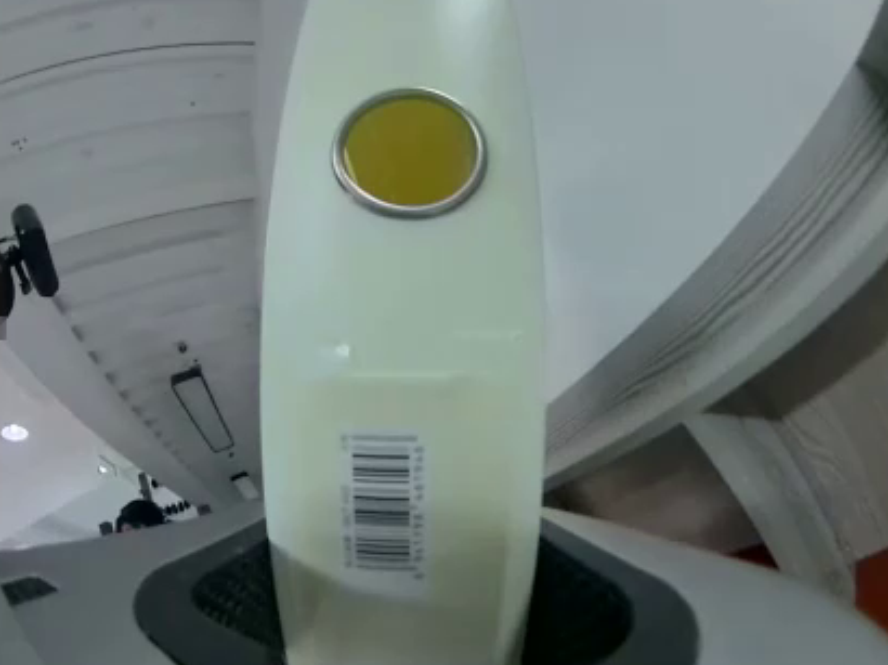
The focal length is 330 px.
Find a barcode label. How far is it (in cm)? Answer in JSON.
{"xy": [386, 501], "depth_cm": 7.9}
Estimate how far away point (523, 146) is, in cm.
8.2
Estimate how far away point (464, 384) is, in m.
0.081
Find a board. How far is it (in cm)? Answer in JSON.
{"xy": [408, 338], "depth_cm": 8.2}
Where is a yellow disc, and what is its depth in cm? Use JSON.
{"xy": [410, 152], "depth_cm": 8.2}
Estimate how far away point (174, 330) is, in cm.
190.5
